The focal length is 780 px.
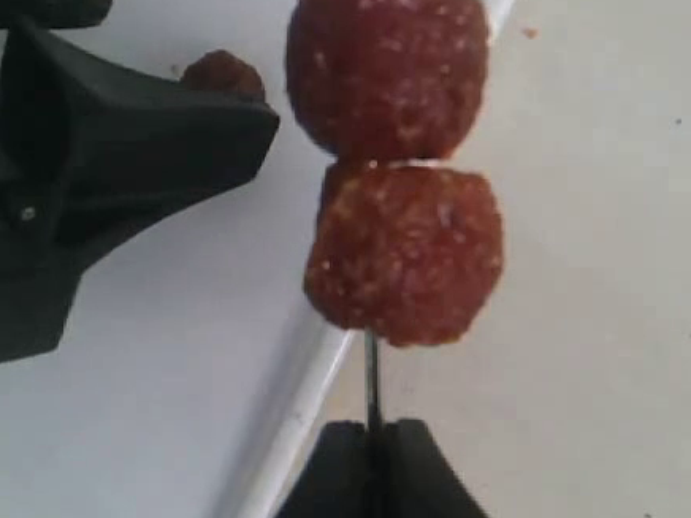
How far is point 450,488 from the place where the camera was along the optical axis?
9.4 cm

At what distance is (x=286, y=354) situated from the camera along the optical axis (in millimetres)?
212

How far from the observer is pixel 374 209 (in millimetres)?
96

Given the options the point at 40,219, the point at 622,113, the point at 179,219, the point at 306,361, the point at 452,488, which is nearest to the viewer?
the point at 452,488

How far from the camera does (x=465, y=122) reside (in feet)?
0.326

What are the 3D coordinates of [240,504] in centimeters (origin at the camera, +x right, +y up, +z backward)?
(-2.9, -6.7, -21.5)

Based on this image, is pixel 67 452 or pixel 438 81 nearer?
pixel 438 81

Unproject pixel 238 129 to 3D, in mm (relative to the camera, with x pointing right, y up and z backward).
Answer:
(-24, 30, -178)

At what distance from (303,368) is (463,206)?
11.9cm

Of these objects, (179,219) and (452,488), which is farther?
(179,219)

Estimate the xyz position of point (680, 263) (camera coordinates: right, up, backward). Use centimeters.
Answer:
(7.2, -0.1, -16.6)

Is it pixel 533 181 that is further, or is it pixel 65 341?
pixel 65 341

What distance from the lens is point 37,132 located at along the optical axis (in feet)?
0.492

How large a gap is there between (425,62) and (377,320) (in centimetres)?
3.2

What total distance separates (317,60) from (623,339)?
0.348 ft

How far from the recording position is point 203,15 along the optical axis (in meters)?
0.241

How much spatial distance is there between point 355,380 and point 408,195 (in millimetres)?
113

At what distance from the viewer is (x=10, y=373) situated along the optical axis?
0.268 m

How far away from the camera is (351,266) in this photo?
9.7cm

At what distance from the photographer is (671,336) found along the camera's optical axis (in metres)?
0.165

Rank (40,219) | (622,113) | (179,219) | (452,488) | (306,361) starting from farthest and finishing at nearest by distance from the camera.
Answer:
(179,219), (306,361), (622,113), (40,219), (452,488)

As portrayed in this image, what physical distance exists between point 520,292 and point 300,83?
0.100m

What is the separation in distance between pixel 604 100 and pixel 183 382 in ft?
0.455
